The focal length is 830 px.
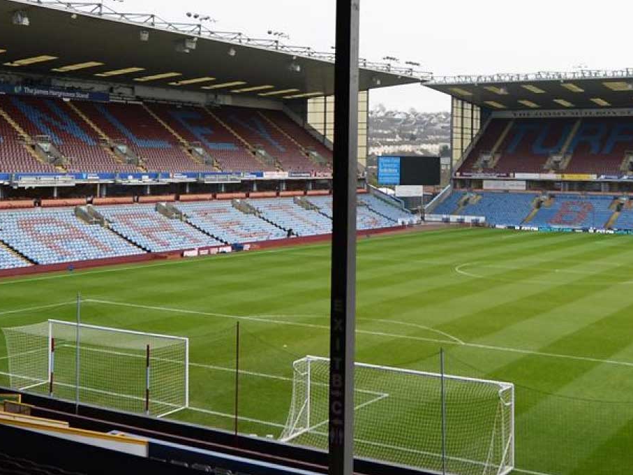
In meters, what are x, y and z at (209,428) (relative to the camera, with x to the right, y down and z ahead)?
(-1.47, 2.63, 11.34)

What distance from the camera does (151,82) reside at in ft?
174

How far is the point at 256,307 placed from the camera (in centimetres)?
2648

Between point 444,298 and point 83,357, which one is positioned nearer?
point 83,357

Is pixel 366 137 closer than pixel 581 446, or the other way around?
pixel 581 446

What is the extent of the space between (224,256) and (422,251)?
436 inches

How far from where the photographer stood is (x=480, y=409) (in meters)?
15.0

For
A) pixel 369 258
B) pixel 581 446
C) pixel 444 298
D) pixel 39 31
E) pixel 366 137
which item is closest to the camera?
pixel 581 446

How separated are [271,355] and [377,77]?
35032 millimetres

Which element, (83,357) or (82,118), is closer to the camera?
(83,357)

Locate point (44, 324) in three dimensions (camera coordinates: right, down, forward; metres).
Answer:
(-7.03, 2.25, 21.14)

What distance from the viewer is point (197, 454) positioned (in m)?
8.45

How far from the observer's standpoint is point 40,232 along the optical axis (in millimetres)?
38431

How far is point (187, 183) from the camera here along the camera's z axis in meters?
52.2

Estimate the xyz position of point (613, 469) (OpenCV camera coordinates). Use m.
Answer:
(4.43, 3.46, 12.45)

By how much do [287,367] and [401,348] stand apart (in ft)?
11.2

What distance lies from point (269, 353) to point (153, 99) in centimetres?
3845

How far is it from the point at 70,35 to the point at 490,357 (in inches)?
960

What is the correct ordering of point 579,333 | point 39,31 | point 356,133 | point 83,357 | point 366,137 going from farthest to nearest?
point 366,137 > point 39,31 > point 579,333 > point 83,357 > point 356,133

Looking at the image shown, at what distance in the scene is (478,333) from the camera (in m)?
22.6

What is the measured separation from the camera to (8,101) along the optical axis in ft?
150

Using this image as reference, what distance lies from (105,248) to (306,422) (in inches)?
1069

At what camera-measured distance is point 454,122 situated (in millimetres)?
74041
